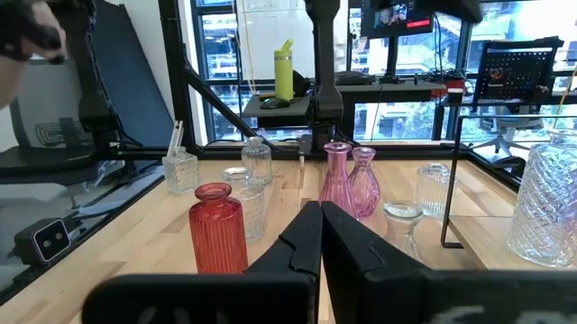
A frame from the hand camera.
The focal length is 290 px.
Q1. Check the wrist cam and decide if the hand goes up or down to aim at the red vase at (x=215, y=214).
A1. down

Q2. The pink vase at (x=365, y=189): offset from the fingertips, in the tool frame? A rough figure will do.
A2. 10 cm right, 15 cm down, 33 cm forward

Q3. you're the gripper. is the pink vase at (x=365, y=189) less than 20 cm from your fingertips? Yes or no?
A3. no

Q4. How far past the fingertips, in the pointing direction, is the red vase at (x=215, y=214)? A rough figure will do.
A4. 14 cm

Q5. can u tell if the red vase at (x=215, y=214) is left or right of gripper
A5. left

